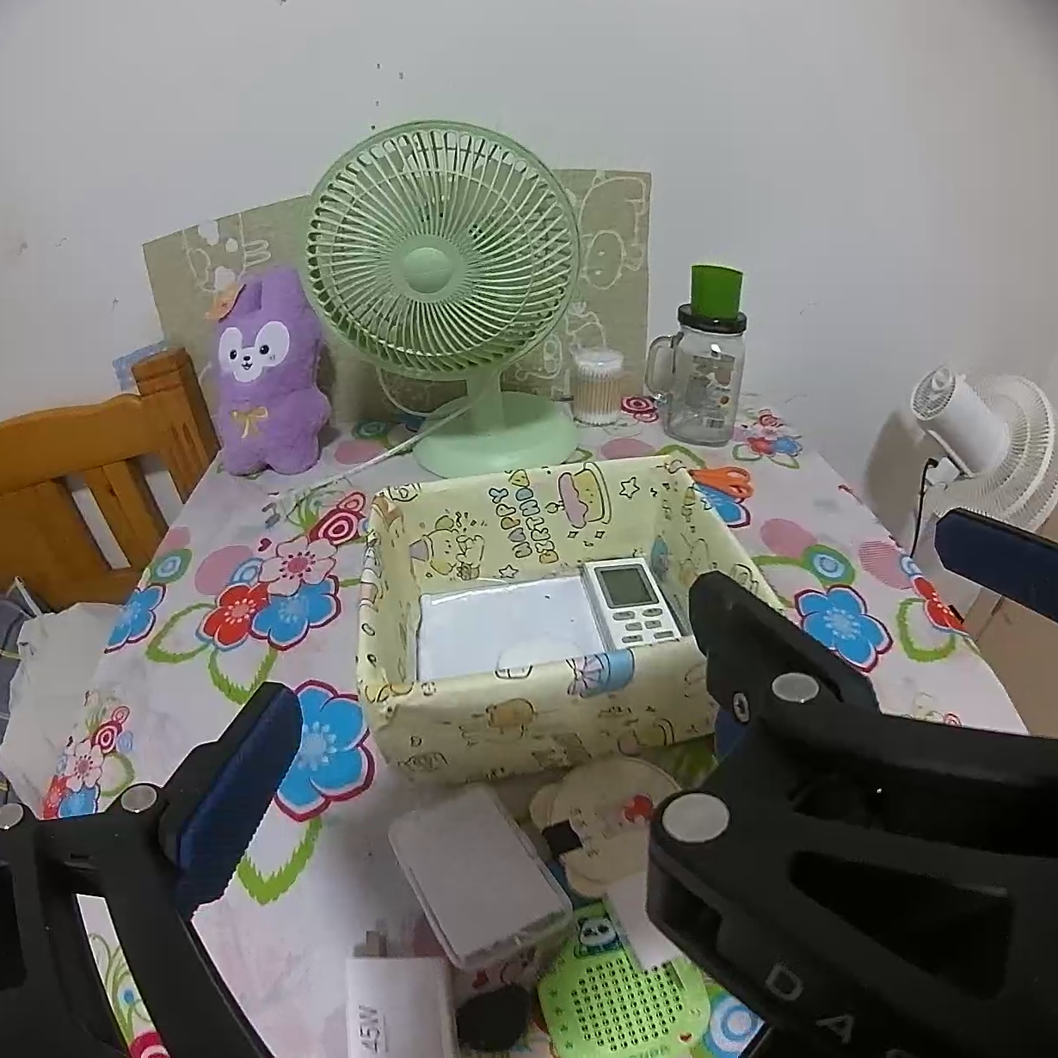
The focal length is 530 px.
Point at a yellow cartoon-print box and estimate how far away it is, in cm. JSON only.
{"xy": [500, 732], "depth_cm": 22.8}
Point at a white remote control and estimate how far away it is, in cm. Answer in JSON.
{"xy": [629, 603], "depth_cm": 33.0}
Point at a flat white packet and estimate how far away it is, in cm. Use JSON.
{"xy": [500, 629], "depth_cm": 34.6}
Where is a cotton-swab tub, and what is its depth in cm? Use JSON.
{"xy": [596, 384], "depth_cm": 55.1}
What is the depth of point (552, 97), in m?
0.413
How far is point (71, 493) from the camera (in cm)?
62.2
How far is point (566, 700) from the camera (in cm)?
21.4
